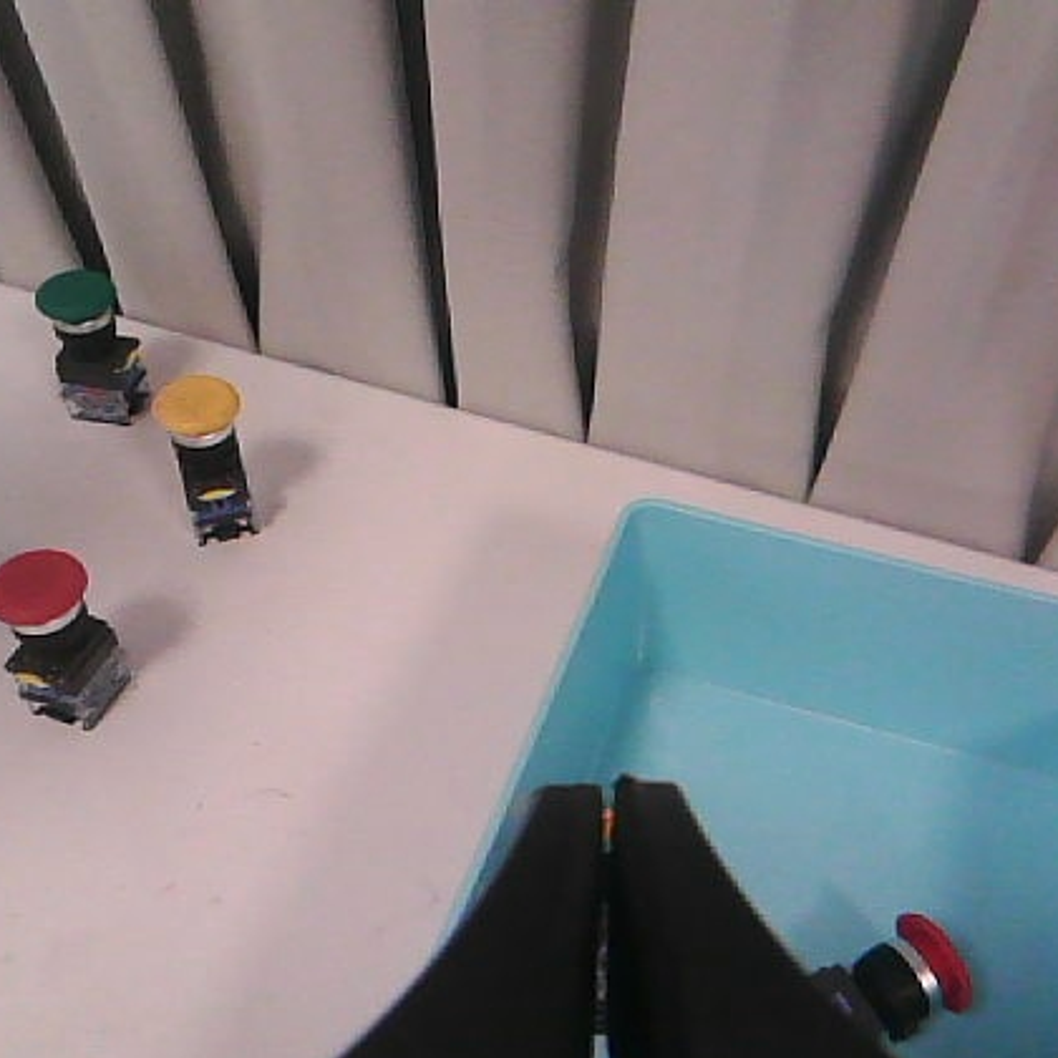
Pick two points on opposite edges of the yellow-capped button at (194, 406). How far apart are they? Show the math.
True size ≈ 3.8 cm
Endpoints: (154, 406), (238, 406)
Size in pixels = 238 − 154 = 84 px
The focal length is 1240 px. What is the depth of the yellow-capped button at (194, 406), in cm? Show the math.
Distance = focal length × true size / size in pixels = 1240 × 3.8 / 84 = 56.1 cm
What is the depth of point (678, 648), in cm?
56.3
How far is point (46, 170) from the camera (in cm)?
69.4
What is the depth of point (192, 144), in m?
0.629
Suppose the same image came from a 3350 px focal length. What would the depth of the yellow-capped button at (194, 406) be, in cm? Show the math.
Distance = focal length × true size / size in pixels = 3350 × 3.8 / 84 = 151.5 cm
